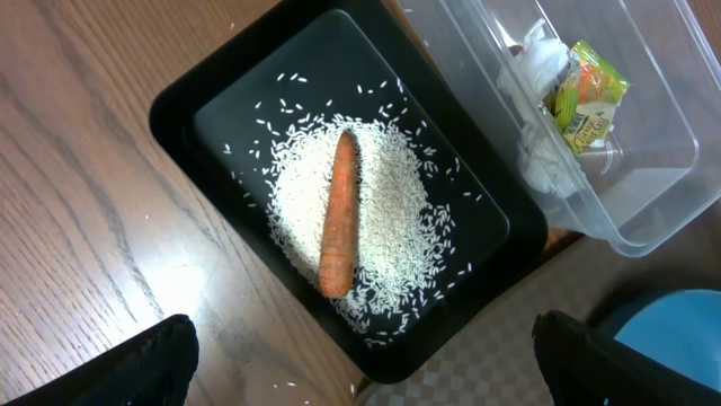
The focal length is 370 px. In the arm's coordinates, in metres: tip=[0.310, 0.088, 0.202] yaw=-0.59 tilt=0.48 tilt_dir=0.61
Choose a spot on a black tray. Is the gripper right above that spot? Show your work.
Black tray: at (180, 102)
Spot straight below the gripper: (315, 242)
Offset right in the picture ≈ -0.098 m
Offset up in the picture ≈ 0.104 m
Picture right, in the arm's axes = (cos(yaw), sin(yaw)) = (cos(-0.59), sin(-0.59)) = (0.831, -0.556)
Picture up, in the arm's axes = (-sin(yaw), cos(yaw)) = (0.556, 0.831)
Move = offset right · picture right + offset up · picture up = -0.098 · (0.831, -0.556) + 0.104 · (0.556, 0.831) = (-0.024, 0.141) m
Goal = tip + move = (0.310, 0.088) + (-0.024, 0.141) = (0.286, 0.229) m
Length of the move = √((-0.024)² + 0.141²) = 0.143 m
Lined up (within 0.02 m)? 0.143 ≥ 0.02, so no
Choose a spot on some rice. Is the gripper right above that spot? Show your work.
Rice: at (383, 214)
Spot straight below the gripper: (315, 242)
Offset right in the picture ≈ 0.057 m
Offset up in the picture ≈ 0.023 m
Picture right, in the arm's axes = (cos(yaw), sin(yaw)) = (cos(-0.59), sin(-0.59)) = (0.831, -0.556)
Picture up, in the arm's axes = (-sin(yaw), cos(yaw)) = (0.556, 0.831)
Move = offset right · picture right + offset up · picture up = 0.057 · (0.831, -0.556) + 0.023 · (0.556, 0.831) = (0.060, -0.013) m
Goal = tip + move = (0.310, 0.088) + (0.060, -0.013) = (0.370, 0.075) m
Length of the move = √(0.060² + (-0.013)²) = 0.061 m
Lined up (within 0.02 m)? 0.061 ≥ 0.02, so no
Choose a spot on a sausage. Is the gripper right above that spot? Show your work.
Sausage: at (339, 214)
Spot straight below the gripper: (315, 242)
Offset right in the picture ≈ 0.017 m
Offset up in the picture ≈ 0.023 m
Picture right, in the arm's axes = (cos(yaw), sin(yaw)) = (cos(-0.59), sin(-0.59)) = (0.831, -0.556)
Picture up, in the arm's axes = (-sin(yaw), cos(yaw)) = (0.556, 0.831)
Move = offset right · picture right + offset up · picture up = 0.017 · (0.831, -0.556) + 0.023 · (0.556, 0.831) = (0.027, 0.010) m
Goal = tip + move = (0.310, 0.088) + (0.027, 0.010) = (0.337, 0.098) m
Length of the move = √(0.027² + 0.010²) = 0.029 m
Lined up (within 0.02 m)? 0.029 ≥ 0.02, so no
